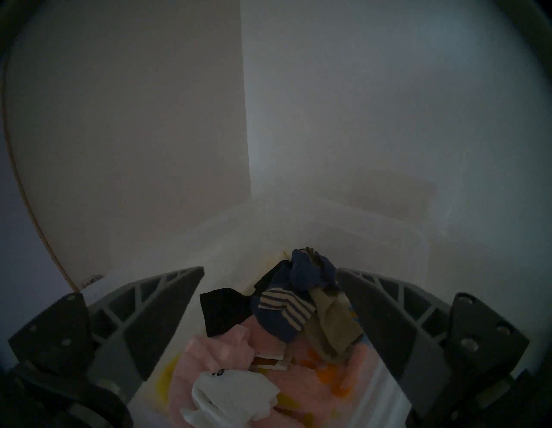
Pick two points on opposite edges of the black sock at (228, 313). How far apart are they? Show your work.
True size ≈ 6.6 cm
Endpoints: (223, 288), (231, 327)
Apparent size = √((231 − 223)² + (327 − 288)²) = 40 px
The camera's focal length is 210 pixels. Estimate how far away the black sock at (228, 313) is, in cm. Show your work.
Distance = focal length × true size ÷ apparent size = 210 × 6.6 ÷ 40 = 34.6 cm
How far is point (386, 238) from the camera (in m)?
0.33
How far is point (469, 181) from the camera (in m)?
0.32
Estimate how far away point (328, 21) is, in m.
0.34
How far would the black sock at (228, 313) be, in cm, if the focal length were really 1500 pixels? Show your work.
Distance = focal length × true size ÷ apparent size = 1500 × 6.6 ÷ 40 = 247.5 cm
